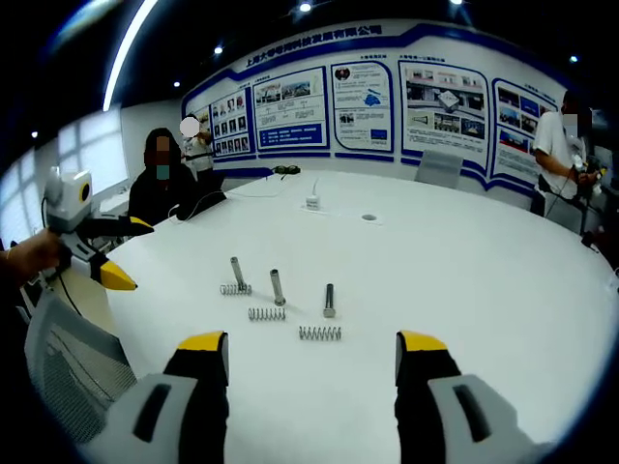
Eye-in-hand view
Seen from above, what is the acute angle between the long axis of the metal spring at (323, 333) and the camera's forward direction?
82°.
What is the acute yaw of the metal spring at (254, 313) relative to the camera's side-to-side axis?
0°.
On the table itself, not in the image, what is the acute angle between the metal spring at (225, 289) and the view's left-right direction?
2°.
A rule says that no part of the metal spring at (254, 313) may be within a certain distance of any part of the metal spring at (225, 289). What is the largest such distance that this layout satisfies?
4 centimeters.
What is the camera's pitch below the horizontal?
27°.
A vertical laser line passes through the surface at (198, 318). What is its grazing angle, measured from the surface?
90°.
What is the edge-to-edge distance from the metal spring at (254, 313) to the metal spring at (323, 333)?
3 centimeters.
